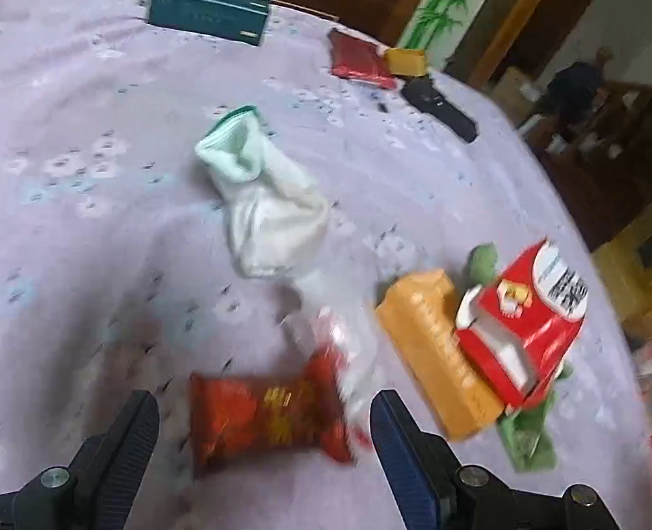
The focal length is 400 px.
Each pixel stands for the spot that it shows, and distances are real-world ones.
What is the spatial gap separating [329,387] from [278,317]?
2.64 inches

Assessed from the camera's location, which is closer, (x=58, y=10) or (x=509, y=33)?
(x=58, y=10)

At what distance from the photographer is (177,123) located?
0.289 m

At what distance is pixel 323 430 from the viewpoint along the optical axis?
0.156 metres

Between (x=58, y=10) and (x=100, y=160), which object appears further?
(x=58, y=10)

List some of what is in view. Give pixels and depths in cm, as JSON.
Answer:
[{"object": "red snack wrapper", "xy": [268, 423], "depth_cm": 15.1}, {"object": "green cloth", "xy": [528, 436], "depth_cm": 22.7}, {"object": "teal tissue box", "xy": [210, 13], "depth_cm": 39.0}, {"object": "red-and-white pack", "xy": [525, 319], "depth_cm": 21.6}, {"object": "orange box", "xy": [437, 361], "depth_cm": 22.3}, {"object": "white crumpled wad", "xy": [272, 215], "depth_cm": 21.8}]

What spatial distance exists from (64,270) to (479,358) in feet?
0.793

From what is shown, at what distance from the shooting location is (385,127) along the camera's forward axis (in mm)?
418

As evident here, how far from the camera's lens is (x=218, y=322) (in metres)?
0.206

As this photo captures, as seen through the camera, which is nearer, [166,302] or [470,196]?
[166,302]

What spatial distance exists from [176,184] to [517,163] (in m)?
0.504

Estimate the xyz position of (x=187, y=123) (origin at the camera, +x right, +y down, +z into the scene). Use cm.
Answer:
(-10.7, -11.5, 29.4)

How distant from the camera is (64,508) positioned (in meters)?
0.054

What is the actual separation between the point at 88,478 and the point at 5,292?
0.506 feet

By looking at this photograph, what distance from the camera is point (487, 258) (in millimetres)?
321

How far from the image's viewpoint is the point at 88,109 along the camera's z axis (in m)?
0.262

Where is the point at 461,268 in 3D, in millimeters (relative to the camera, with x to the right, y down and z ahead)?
(115, 1, 324)

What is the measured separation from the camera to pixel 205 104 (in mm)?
319
